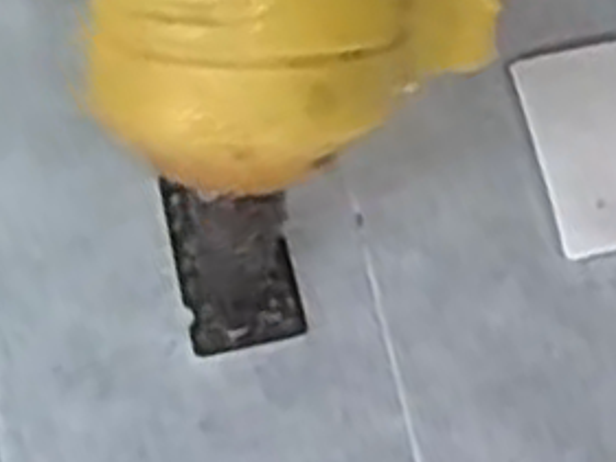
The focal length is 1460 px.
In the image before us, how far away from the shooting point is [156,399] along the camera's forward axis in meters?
0.200

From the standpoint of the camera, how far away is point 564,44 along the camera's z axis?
0.713ft

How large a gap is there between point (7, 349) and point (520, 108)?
81 mm

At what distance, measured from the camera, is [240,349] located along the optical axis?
0.201 metres

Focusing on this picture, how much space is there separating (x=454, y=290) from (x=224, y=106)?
0.050 meters

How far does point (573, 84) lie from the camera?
212 mm

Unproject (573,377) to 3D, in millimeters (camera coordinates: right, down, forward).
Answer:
(36, 20, 197)

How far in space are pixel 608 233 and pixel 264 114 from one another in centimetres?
5.8

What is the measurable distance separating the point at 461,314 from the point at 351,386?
0.018 m

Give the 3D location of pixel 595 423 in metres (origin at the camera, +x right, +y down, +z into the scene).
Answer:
(0.038, 0.026, 0.194)

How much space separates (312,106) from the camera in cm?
17.1

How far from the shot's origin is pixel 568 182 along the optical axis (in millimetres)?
206

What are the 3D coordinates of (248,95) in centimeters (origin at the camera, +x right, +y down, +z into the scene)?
(-0.7, -1.6, 16.9)

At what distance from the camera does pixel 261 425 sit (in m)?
0.197

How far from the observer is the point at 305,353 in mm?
201

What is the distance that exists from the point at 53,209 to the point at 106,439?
36 millimetres

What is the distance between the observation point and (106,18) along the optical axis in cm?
17.3
